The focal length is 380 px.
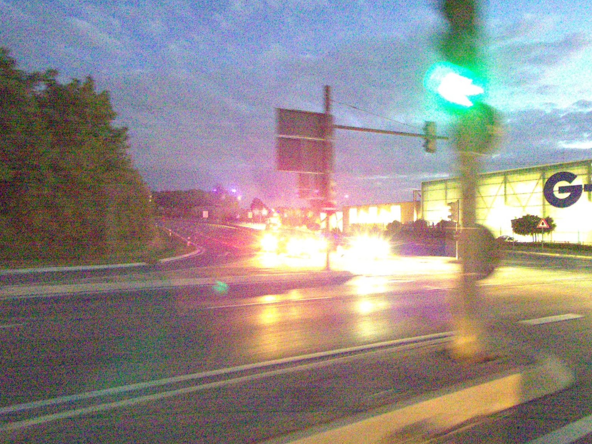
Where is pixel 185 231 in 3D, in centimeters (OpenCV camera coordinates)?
(-1955, 164, 6759)

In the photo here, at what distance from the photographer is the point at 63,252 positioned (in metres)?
21.6

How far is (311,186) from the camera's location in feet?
48.8

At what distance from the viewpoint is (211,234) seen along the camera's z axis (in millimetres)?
59313

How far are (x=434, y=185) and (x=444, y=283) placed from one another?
66.8 metres

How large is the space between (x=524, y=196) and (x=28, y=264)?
207 ft

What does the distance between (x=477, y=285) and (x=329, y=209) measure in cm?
1101

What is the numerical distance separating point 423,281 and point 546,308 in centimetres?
463

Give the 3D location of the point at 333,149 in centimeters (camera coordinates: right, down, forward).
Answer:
(154, -281, 1524)

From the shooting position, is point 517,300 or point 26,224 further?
point 26,224

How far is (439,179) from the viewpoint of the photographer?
237ft

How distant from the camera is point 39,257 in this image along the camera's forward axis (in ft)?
66.3

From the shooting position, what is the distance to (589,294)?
369 inches

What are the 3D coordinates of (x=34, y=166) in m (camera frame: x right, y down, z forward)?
(-13.90, -2.85, 20.41)

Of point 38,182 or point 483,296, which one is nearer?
point 483,296

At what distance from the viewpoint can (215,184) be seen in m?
12.6

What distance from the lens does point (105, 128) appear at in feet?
97.6

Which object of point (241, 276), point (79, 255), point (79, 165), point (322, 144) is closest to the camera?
point (241, 276)

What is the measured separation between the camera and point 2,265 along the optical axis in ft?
54.5

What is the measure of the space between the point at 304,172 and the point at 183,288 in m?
6.59

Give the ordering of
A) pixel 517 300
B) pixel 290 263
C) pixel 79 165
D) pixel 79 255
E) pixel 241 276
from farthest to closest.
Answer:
pixel 79 165 > pixel 79 255 > pixel 290 263 > pixel 241 276 > pixel 517 300

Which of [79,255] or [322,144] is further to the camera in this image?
[79,255]

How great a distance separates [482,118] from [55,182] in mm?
23070
